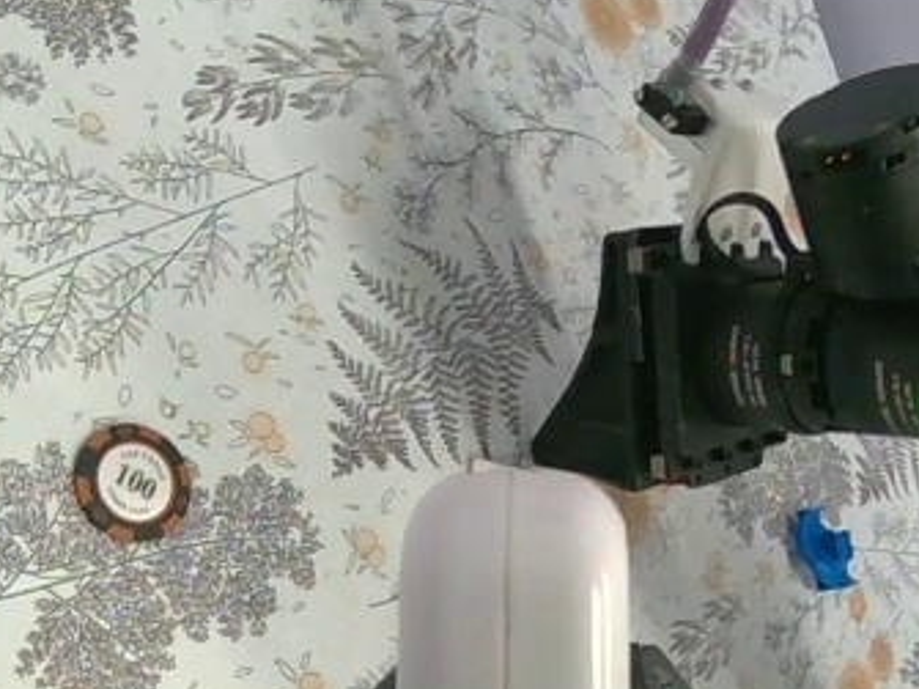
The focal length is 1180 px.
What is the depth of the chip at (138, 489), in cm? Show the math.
True size ≈ 4.1 cm
Endpoints: (87, 439), (177, 528)
Size in pixels = √((177 − 87)² + (528 − 439)²) = 127 px
Distance from the camera = focal length × true size / size in pixels = 1180 × 4.1 / 127 = 38.1 cm
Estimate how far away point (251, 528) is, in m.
0.42
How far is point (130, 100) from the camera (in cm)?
41.5
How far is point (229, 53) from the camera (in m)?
0.45
